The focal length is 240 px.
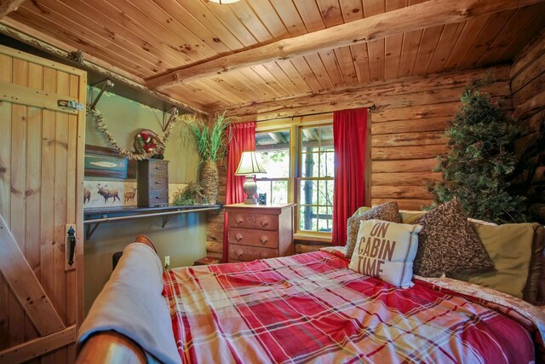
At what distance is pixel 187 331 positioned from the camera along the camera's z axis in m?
0.87

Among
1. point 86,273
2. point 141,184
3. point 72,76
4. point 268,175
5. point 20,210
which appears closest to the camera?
point 20,210

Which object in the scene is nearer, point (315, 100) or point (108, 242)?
point (108, 242)

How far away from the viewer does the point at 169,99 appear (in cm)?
280

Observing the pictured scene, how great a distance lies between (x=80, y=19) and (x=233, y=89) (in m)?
1.47

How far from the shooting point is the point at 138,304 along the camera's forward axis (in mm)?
624

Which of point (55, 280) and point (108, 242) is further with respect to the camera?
point (108, 242)

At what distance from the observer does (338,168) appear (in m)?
2.70

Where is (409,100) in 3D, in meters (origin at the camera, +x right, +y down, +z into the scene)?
(1.43, -0.85, 2.47)

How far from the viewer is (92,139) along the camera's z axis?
220 cm

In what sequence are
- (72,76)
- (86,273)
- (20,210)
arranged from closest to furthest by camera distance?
(20,210), (72,76), (86,273)

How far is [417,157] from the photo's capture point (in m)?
2.41

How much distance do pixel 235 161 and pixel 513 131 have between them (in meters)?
2.74

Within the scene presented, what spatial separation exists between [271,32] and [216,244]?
2.73 metres

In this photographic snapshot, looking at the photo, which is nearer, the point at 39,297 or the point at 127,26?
the point at 39,297

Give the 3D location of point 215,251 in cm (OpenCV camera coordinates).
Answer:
(-82, 100, 344)

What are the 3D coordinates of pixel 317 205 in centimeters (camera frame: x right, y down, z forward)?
(57, 30, 299)

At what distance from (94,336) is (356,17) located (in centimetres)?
209

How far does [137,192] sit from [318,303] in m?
2.24

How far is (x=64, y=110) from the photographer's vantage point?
5.16 ft

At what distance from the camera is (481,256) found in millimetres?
1276

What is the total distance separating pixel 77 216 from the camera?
5.34 ft

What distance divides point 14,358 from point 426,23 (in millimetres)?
3144
